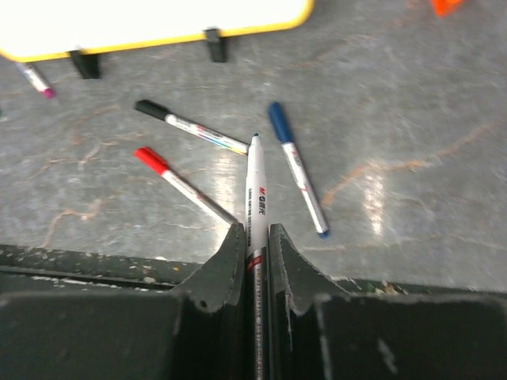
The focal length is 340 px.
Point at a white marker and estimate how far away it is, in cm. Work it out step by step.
Position in the image: (26, 67)
Edge pixels: (21, 62), (51, 98)
Span in the image = √((51 − 21)² + (98 − 62)²) = 47 px
Physical span ≈ 5.4 cm
Distance = focal length × physical span / span in the image = 340 × 5.4 / 47 = 39.1 cm
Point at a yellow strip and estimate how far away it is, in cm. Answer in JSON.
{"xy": [289, 24], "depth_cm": 30.3}
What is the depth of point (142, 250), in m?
0.40
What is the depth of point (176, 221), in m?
0.38
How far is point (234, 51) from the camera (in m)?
0.34
